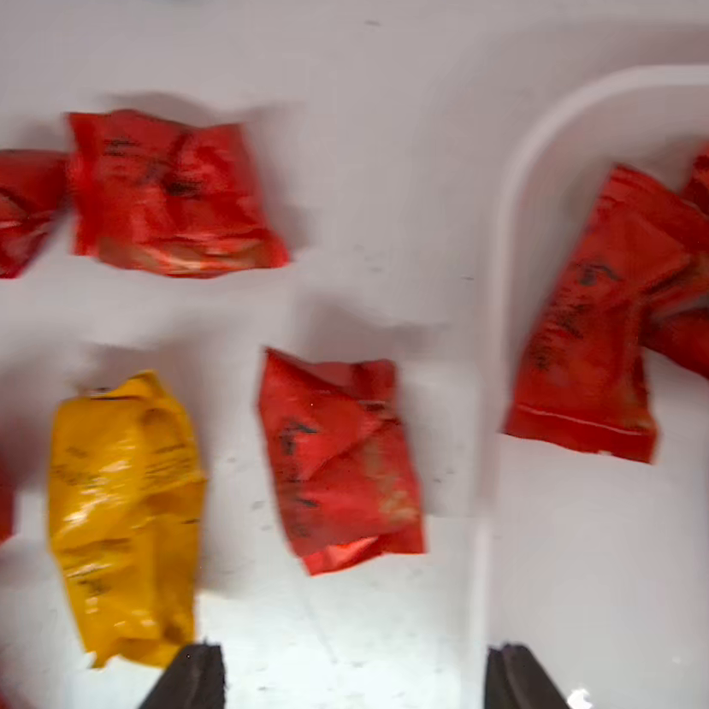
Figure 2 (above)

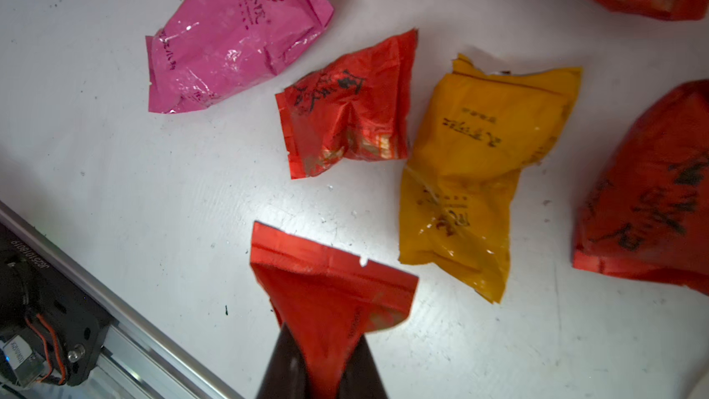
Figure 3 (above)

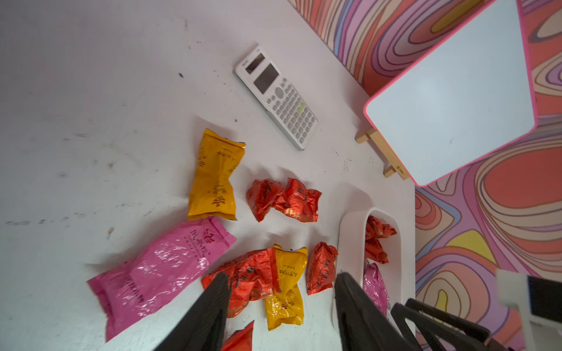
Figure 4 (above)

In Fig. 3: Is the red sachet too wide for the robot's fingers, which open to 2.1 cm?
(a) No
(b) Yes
b
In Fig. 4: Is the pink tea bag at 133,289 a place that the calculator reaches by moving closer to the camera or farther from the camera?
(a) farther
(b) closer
b
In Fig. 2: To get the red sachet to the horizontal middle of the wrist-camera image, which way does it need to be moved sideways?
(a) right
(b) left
a
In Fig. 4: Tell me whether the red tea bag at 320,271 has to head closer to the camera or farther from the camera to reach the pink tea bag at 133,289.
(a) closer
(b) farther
a
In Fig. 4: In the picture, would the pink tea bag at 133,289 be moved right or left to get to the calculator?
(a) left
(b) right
b
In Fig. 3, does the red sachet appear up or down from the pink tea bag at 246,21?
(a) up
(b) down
b
